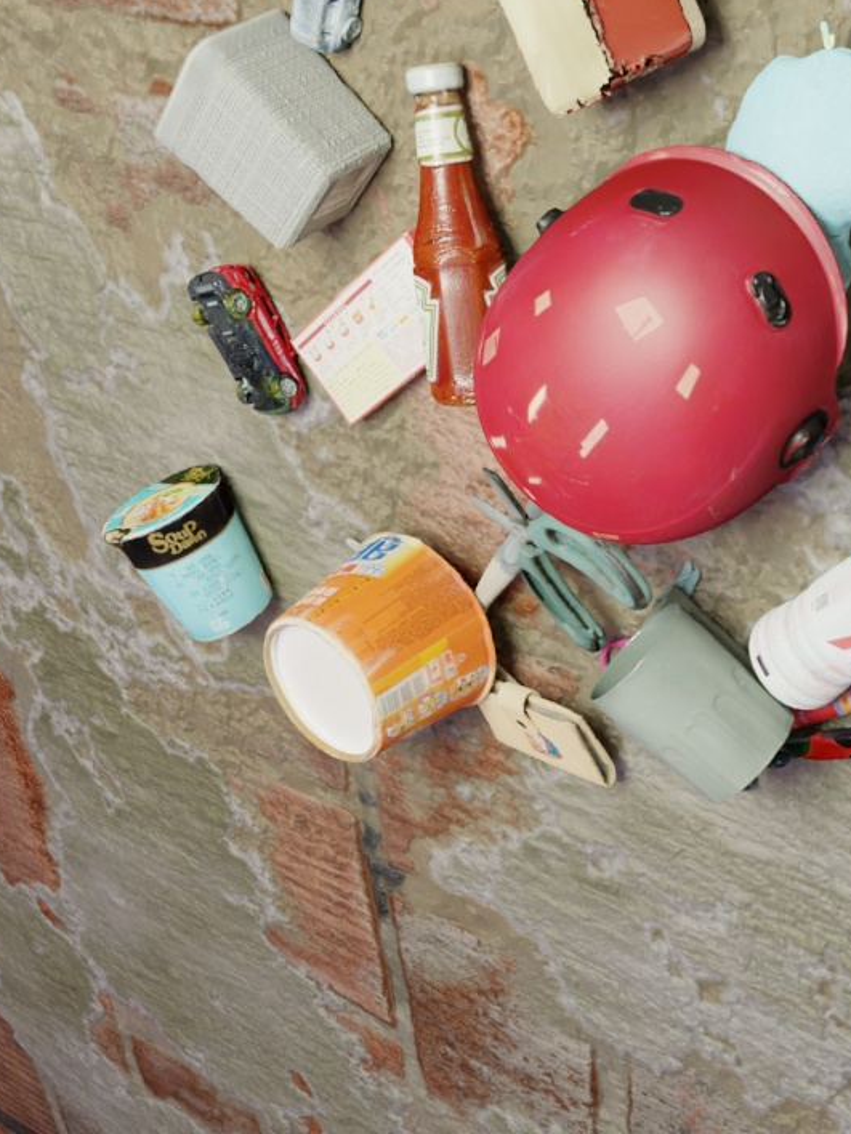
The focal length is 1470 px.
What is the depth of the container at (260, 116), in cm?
94.8
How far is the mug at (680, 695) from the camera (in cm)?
94.5
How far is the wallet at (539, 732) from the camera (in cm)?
110.9
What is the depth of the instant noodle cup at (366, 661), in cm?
108.2
